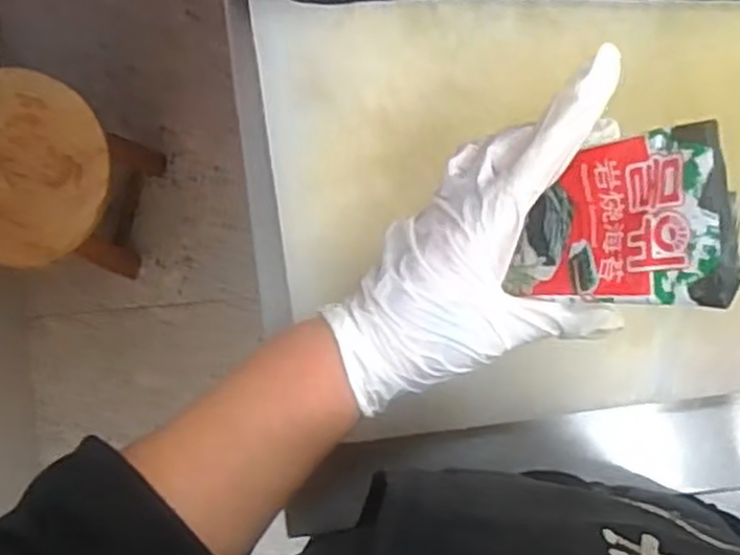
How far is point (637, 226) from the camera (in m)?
0.340
